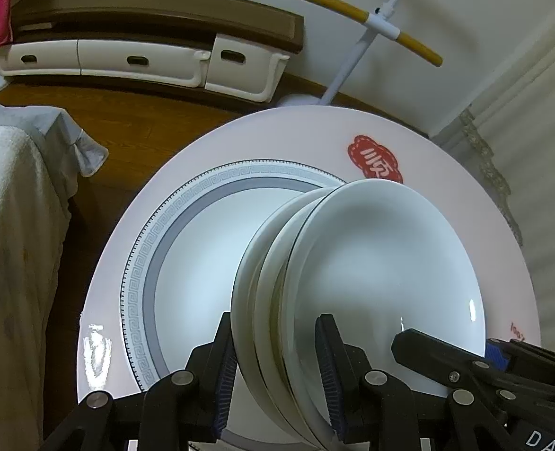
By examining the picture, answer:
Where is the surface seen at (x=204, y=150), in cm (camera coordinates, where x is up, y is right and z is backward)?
(7.6, -7.3, -28.5)

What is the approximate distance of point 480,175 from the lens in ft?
3.66

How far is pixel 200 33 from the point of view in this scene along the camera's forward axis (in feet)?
3.00

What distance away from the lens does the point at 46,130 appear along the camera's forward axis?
1.557 feet

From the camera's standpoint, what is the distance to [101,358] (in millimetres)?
171

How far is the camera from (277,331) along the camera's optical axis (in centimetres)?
10.4

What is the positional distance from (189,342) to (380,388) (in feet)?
0.47

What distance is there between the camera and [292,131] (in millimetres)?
335

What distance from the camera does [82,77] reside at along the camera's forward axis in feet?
3.26

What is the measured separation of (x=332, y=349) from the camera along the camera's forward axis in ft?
0.30

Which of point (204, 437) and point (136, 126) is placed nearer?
point (204, 437)

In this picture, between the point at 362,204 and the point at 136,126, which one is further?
the point at 136,126

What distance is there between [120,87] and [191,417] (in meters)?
1.40

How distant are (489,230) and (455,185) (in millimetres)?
95

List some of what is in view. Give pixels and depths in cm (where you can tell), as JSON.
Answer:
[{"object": "floor", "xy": [134, 116], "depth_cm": 108.6}, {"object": "patterned plate", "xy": [162, 248]}]

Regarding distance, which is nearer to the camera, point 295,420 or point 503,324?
point 295,420

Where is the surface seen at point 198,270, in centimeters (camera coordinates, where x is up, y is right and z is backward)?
(-3.2, -5.6, -20.1)

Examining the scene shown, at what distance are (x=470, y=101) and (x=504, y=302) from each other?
1.42 meters
